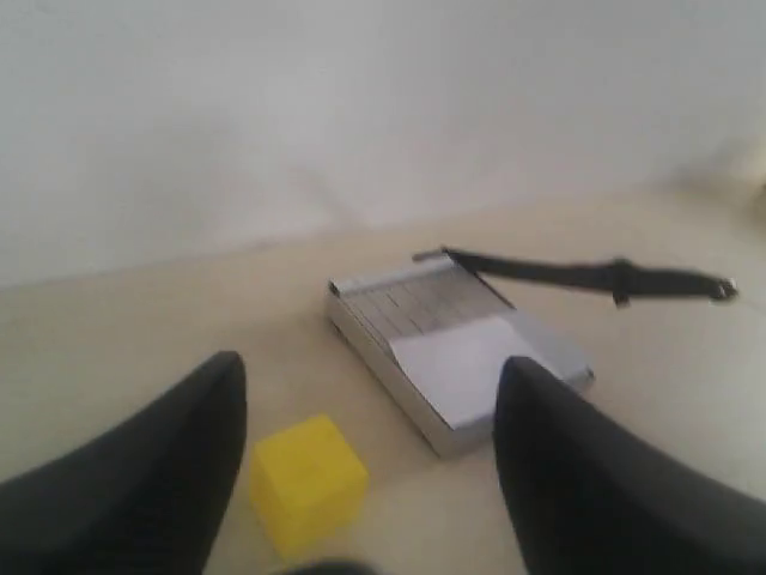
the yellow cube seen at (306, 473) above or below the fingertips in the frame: Below.
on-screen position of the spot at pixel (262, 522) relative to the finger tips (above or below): Below.
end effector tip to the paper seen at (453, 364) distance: 17 inches.
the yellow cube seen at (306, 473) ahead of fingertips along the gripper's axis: 9 inches.
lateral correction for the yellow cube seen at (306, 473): Left.
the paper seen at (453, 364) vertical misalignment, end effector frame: 8 inches down.
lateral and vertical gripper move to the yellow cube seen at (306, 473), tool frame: 2 inches to the left, then 8 inches down.
